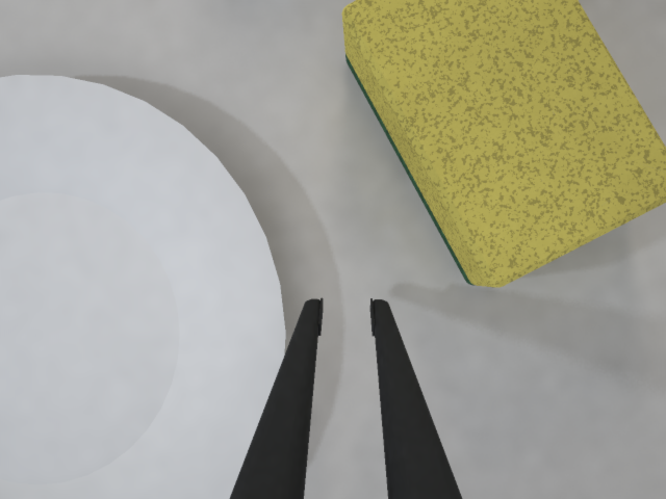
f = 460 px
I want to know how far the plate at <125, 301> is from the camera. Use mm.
175 mm
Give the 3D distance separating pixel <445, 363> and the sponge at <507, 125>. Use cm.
8.6 cm
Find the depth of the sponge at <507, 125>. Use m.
0.139 m
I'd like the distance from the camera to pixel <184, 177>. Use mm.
167 mm
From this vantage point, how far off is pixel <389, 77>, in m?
0.142 m
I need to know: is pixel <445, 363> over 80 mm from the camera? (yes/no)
yes
